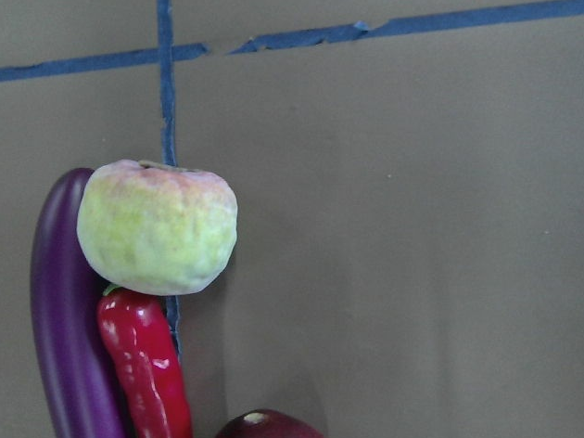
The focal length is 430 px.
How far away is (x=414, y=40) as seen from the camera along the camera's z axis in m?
0.250

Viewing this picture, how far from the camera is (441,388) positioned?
24.1 centimetres

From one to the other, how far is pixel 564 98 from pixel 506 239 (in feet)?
0.277

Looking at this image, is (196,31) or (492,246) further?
(196,31)

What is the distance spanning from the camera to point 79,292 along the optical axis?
0.787 feet

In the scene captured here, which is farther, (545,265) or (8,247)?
(8,247)

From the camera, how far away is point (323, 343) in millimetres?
252

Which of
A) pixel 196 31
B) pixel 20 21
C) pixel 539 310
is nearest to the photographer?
pixel 539 310

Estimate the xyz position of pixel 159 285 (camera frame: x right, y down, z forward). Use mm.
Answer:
(-64, 32, 209)

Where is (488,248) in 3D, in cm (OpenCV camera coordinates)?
(11.0, 1.6, 24.0)

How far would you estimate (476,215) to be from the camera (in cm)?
24.1

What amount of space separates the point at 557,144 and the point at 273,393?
215mm

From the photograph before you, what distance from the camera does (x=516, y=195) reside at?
0.238m

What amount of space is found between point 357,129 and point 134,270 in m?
0.146

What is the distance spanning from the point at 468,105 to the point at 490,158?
33mm

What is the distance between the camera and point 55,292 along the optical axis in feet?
0.783

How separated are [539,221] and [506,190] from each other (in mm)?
24

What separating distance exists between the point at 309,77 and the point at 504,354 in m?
0.194

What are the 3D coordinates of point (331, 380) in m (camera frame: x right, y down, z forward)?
(0.023, 0.095, 0.250)

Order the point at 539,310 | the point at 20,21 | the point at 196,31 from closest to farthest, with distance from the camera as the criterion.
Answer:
1. the point at 539,310
2. the point at 196,31
3. the point at 20,21

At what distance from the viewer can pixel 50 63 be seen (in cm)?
28.8

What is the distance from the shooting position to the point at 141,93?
27.6 centimetres

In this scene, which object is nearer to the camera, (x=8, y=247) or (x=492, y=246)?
(x=492, y=246)
